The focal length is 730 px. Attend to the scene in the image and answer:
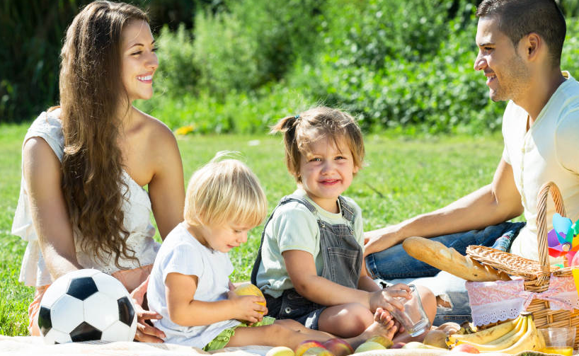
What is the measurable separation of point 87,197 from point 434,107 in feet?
30.1

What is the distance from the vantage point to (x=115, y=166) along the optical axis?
3.34 meters

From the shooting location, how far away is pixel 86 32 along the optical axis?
330 cm

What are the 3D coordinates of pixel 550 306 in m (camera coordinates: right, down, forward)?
(0.99, 0.49, 2.73)

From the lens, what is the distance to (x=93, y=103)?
3.28 m

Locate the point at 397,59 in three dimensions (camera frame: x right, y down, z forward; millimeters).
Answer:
(1928, -2112, 12867)

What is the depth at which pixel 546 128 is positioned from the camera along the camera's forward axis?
2.99 m

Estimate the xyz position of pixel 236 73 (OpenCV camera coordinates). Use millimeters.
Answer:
(-1052, -2073, 14404)

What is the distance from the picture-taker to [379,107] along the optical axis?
12.1 metres

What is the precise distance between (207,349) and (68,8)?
16120mm

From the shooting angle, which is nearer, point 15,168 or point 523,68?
point 523,68

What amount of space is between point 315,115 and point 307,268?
711 millimetres

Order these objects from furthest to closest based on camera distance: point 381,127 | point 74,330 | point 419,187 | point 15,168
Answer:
point 381,127 → point 15,168 → point 419,187 → point 74,330

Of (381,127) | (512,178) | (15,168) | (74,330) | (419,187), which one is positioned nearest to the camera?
(74,330)

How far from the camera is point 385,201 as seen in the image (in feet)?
21.7

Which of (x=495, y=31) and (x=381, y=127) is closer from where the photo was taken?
(x=495, y=31)

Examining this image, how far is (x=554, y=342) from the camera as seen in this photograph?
2.74 metres

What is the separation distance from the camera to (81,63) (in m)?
3.30

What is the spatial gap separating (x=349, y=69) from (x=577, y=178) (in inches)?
397

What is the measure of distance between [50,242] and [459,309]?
186 cm

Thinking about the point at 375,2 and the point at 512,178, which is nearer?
the point at 512,178

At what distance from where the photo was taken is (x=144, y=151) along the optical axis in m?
3.51

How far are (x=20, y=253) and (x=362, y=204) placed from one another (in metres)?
2.88
